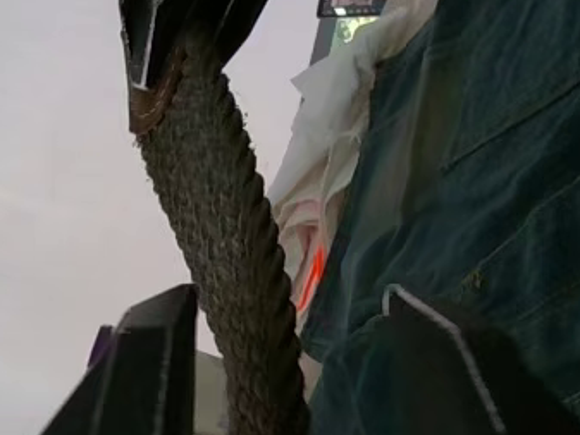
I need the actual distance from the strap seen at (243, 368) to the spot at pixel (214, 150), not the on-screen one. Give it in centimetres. About 3.6 centimetres.
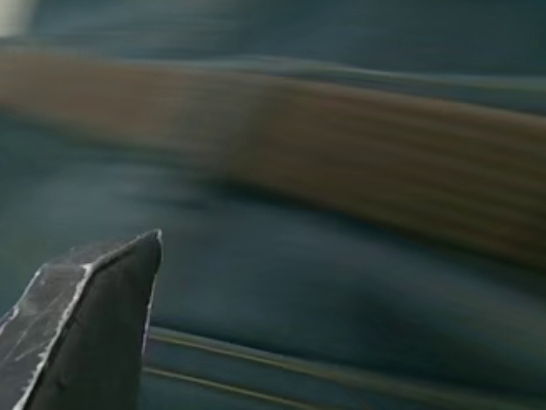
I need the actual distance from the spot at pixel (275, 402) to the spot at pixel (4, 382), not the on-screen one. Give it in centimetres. About 9.3 centimetres.
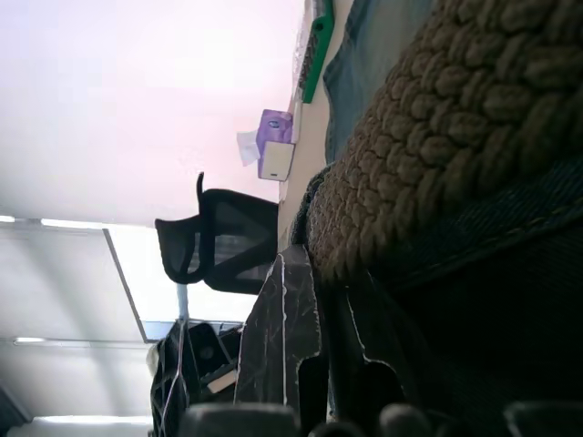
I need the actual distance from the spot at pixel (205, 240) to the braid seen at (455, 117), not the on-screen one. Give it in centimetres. About 113.1 centimetres.
